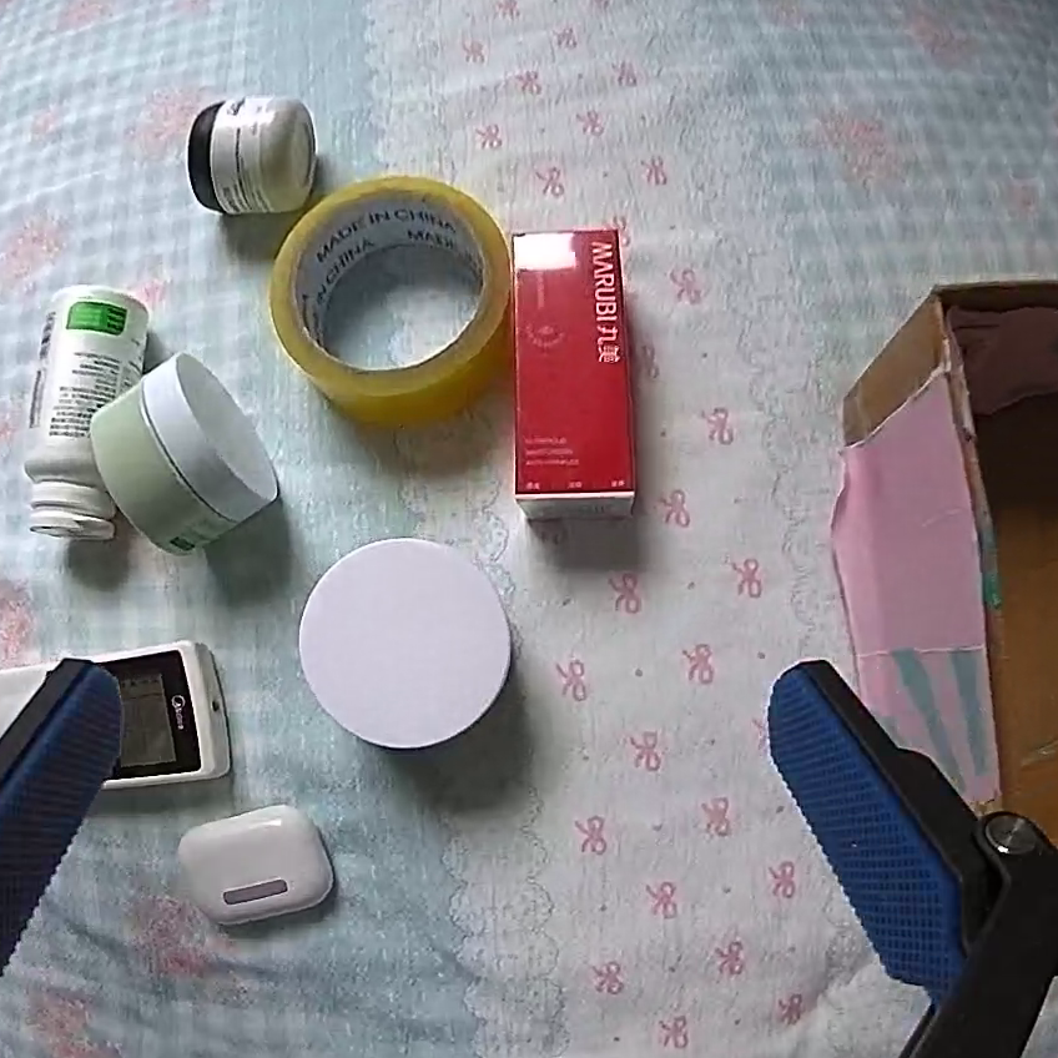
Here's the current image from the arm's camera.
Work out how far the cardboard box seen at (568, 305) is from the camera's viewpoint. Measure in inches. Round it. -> 11 in
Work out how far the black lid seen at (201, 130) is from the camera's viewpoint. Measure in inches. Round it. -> 12 in
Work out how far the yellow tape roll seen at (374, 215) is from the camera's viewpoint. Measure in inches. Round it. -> 12 in
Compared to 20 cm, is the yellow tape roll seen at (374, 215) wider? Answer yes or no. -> No
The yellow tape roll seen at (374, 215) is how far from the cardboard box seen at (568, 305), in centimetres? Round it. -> 9 cm
